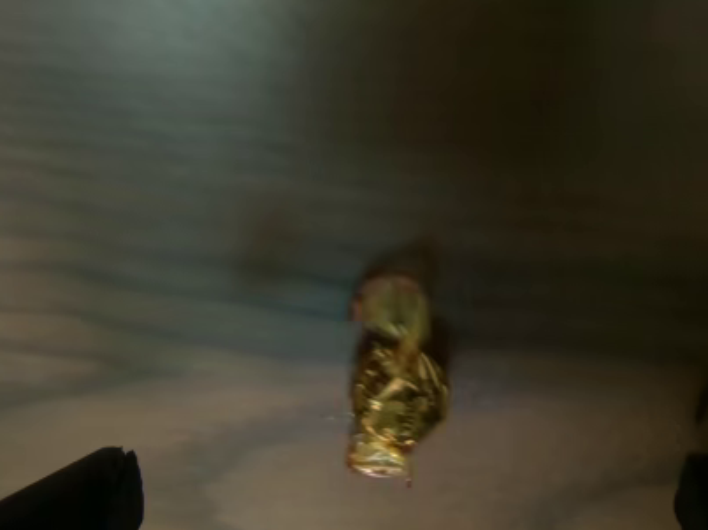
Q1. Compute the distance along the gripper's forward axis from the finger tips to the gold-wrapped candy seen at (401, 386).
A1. 2.9 cm

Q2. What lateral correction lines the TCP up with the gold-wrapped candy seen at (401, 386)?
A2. 0.4 cm left

